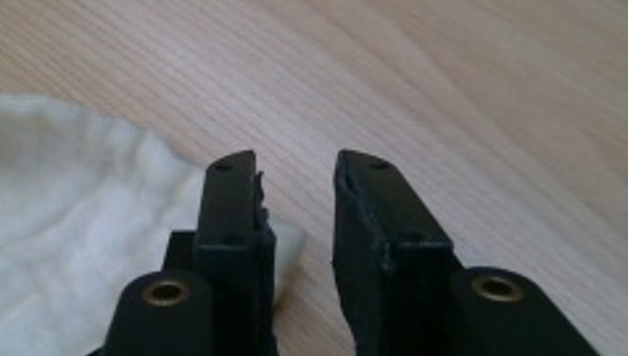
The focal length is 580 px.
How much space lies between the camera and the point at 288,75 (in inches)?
6.59

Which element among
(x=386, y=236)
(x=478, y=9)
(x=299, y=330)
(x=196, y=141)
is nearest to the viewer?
(x=386, y=236)

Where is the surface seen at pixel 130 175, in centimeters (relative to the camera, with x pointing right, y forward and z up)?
(-5.0, 15.2, 0.1)

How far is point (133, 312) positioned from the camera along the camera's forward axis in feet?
0.21

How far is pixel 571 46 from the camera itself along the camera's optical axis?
174 mm

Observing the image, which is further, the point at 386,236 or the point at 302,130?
the point at 302,130

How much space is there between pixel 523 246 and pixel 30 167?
131 mm

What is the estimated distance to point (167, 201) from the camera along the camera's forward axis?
0.488ft

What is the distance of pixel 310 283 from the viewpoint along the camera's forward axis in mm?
140

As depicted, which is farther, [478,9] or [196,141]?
[478,9]

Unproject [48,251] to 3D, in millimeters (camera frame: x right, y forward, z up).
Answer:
(-69, 142, -19)

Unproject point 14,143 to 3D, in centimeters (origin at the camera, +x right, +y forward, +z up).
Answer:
(-8.5, 15.3, 1.0)

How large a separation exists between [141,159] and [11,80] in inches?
2.05

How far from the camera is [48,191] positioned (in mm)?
149

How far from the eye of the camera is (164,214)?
0.15 m

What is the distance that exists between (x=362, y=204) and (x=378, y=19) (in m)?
0.11

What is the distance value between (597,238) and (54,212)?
0.453ft

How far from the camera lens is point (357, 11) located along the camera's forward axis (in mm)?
178

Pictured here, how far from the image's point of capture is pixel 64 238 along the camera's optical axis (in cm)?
14.4

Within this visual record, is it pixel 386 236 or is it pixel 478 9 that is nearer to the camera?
pixel 386 236

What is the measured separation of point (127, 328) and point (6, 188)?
0.11 m

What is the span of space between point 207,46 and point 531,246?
10.5cm

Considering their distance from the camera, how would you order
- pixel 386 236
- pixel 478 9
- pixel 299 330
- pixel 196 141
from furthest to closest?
pixel 478 9
pixel 196 141
pixel 299 330
pixel 386 236
